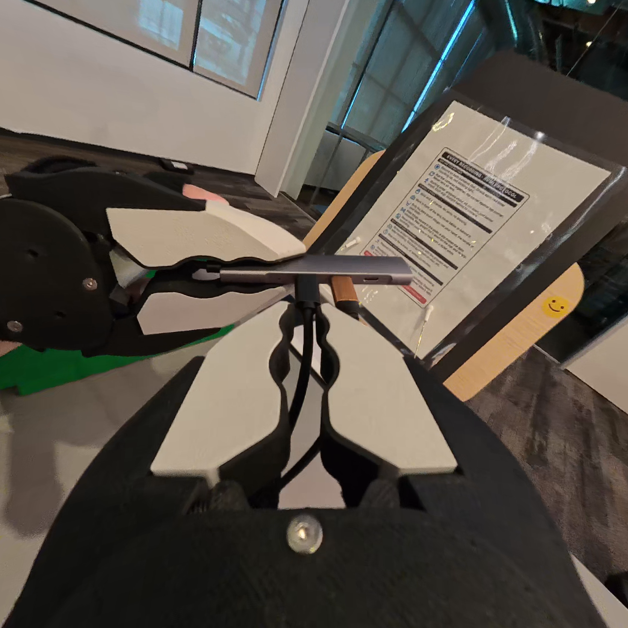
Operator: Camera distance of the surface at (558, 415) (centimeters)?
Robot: Its depth is about 241 cm.
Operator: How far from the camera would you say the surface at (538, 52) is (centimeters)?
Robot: Somewhere near 451 cm.
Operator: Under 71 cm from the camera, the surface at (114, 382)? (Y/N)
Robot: Y.
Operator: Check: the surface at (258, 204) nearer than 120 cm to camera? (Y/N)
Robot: N.
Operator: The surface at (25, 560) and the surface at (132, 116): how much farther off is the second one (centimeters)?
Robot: Something like 218 cm.
